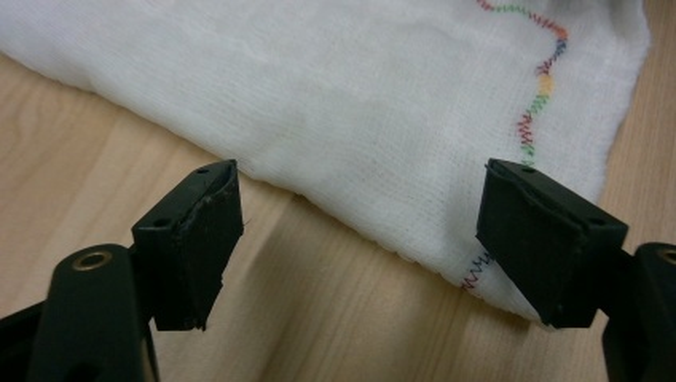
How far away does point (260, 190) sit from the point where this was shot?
12.0cm
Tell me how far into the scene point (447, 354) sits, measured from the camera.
10.0cm
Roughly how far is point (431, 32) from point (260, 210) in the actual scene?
9.3cm
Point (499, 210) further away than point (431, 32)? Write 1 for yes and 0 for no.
0
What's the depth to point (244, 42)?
12.9cm
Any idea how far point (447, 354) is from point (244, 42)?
12.7cm
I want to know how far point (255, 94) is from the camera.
11.6cm
